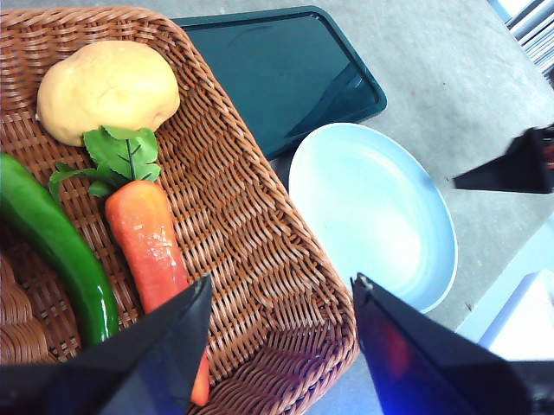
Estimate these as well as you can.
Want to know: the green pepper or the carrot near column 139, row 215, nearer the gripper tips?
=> the carrot
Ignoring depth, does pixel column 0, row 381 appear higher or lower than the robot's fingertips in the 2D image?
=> lower
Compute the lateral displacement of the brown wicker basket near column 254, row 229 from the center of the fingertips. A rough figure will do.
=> left by 2 centimeters
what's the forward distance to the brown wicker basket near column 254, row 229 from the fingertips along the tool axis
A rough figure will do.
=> around 15 centimeters
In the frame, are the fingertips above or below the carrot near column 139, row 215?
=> below
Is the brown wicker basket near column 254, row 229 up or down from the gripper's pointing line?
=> down
